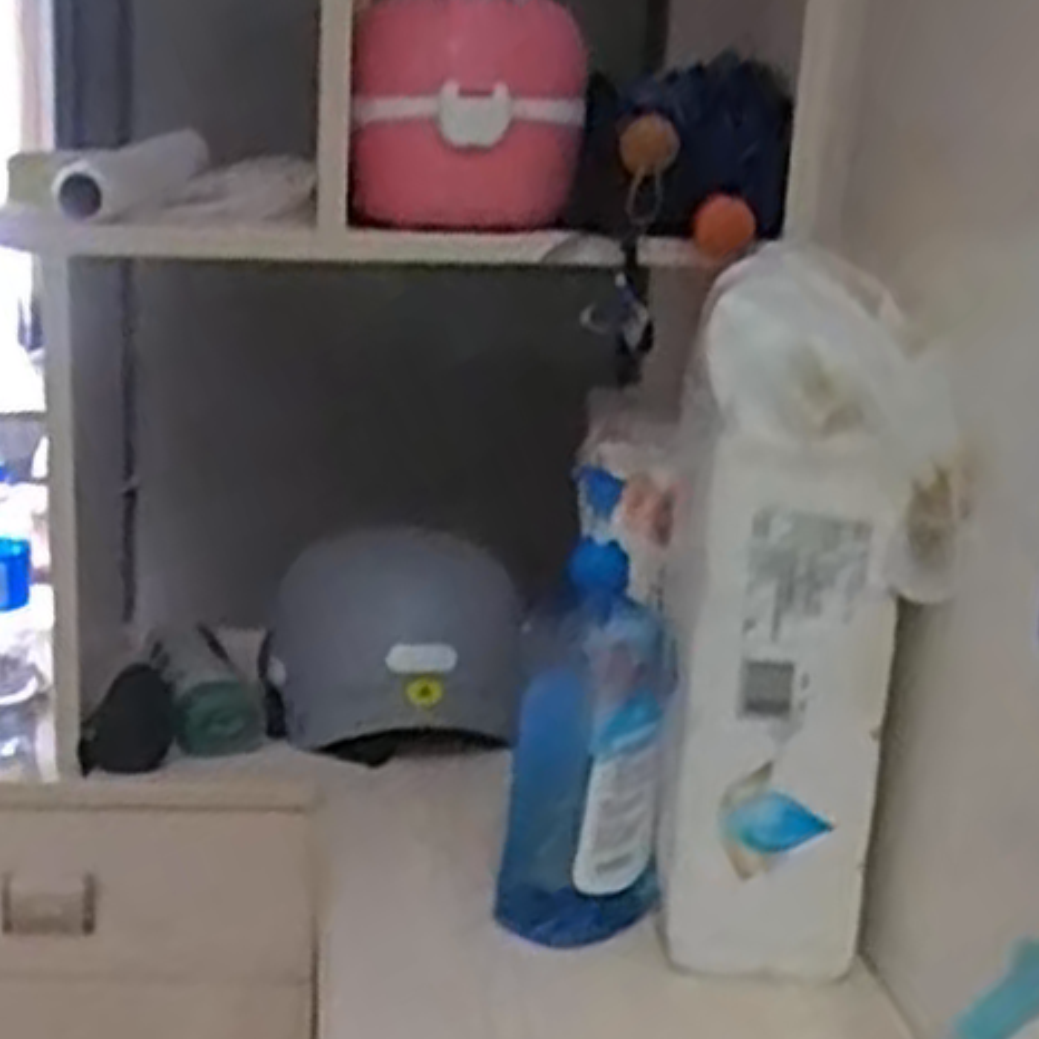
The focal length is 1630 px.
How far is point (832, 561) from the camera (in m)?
0.870
